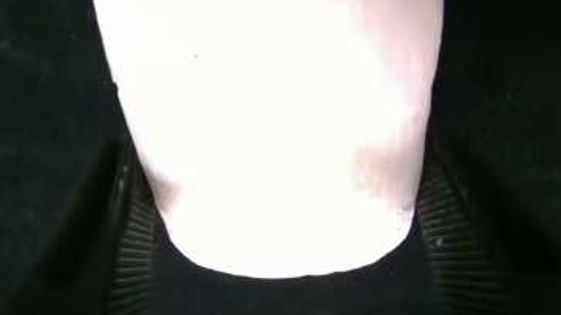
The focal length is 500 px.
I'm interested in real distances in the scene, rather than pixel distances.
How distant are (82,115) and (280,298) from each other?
94 mm

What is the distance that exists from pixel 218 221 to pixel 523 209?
61 mm

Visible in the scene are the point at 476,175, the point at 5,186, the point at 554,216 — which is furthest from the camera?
the point at 554,216

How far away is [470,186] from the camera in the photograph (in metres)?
0.10

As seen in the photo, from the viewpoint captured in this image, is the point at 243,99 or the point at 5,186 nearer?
the point at 243,99

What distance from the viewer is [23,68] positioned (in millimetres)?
106

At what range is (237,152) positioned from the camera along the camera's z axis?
100mm

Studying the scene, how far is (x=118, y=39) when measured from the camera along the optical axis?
0.286ft

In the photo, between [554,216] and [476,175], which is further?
[554,216]

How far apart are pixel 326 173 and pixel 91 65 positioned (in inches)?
2.23

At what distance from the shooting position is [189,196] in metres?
0.11

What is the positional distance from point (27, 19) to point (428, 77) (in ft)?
0.27

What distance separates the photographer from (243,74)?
8.9 centimetres

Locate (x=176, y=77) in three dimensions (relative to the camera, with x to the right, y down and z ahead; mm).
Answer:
(-19, -15, 90)

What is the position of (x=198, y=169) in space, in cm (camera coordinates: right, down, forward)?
(-1.7, 0.2, 10.2)

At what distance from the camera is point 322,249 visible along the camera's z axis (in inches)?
4.63

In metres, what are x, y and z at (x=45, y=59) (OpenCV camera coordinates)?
(-0.052, -0.022, 0.105)

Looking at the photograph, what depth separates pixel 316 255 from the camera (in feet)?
0.39

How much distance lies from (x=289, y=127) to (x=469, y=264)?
41 millimetres

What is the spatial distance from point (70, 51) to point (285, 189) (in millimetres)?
55

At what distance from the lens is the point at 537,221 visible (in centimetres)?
9.2

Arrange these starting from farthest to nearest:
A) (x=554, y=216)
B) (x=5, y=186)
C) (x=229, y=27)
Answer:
(x=554, y=216)
(x=5, y=186)
(x=229, y=27)

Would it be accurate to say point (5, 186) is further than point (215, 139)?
Yes
